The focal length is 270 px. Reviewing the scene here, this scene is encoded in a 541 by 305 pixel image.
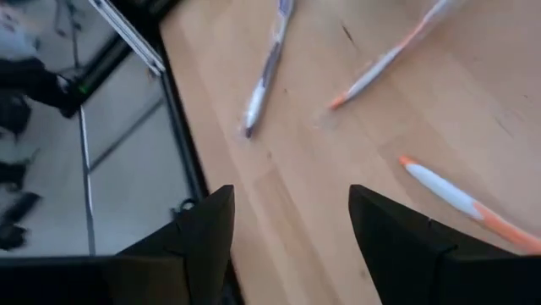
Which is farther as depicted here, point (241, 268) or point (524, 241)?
point (241, 268)

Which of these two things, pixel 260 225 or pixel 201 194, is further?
pixel 201 194

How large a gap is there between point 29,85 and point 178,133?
352mm

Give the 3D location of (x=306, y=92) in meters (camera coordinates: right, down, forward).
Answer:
(0.040, -0.062, 0.297)

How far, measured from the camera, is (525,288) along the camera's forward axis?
4.2 centimetres

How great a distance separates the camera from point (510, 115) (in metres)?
0.200

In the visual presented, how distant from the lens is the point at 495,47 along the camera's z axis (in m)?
0.216

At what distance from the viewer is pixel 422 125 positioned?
230 mm

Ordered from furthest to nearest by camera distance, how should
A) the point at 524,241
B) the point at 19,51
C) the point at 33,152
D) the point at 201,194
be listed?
the point at 19,51
the point at 33,152
the point at 201,194
the point at 524,241

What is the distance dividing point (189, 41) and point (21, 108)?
373.2 cm

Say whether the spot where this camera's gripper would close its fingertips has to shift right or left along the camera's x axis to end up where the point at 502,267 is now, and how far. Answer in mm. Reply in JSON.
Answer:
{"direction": "right", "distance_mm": 28}

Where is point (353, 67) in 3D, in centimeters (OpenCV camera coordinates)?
(8.5, -8.4, 27.5)

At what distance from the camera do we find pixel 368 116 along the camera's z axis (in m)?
0.255

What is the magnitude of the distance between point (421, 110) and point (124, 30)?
442mm

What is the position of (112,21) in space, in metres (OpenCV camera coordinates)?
(-0.250, -0.204, 0.432)

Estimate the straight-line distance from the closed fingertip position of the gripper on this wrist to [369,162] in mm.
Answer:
157

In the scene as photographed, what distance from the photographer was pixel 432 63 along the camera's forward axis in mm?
238

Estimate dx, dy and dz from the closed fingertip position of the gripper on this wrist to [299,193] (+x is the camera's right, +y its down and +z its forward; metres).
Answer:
(0.019, 0.024, 0.164)

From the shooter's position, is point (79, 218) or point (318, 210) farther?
point (79, 218)

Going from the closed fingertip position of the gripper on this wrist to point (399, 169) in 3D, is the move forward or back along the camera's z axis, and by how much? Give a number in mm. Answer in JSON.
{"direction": "forward", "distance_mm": 122}

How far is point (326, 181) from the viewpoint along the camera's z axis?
0.261 m

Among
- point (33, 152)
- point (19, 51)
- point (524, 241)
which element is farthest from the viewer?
point (19, 51)

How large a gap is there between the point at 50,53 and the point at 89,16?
0.807m

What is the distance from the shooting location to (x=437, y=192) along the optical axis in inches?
8.34

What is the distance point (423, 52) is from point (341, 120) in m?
0.093

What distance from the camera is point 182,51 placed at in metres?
0.437

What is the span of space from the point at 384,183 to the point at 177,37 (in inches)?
15.71
